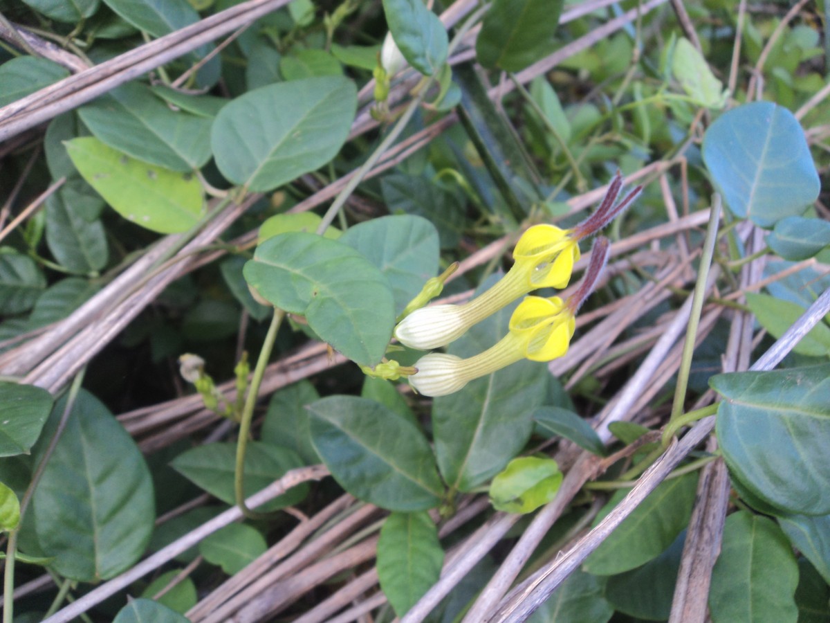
Operator: Width of the glossy leaf at 485,410 please. (in cm)
Robot: roughly 2.5 centimeters
Operator: Give the depth of the tubular flower at 521,279 relative to the camera. (in cm)
Robot: roughly 16.2 centimeters
Operator: Find the distance between the green vine stem at 696,309 and the camera. (in cm)
Robot: roughly 18.4 centimeters
